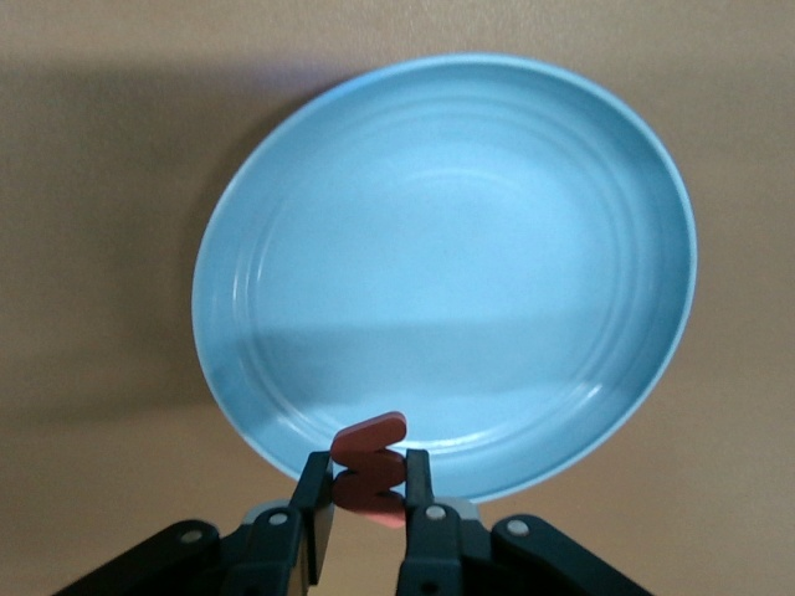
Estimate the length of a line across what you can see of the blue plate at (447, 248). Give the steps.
Physical size ≈ 19.0 cm
Edge pixels: (201, 242), (691, 303)
Apparent size = √((691 - 201)² + (303 - 242)²) = 494 px
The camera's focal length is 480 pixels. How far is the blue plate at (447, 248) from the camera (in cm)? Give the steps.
Depth = focal length × physical size / apparent size = 480 × 19.0 / 494 = 18.5 cm
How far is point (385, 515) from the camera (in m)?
0.15
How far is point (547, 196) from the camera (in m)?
0.19
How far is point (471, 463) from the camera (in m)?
0.24
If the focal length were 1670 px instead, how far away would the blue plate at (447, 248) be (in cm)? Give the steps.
Depth = focal length × physical size / apparent size = 1670 × 19.0 / 494 = 64.2 cm
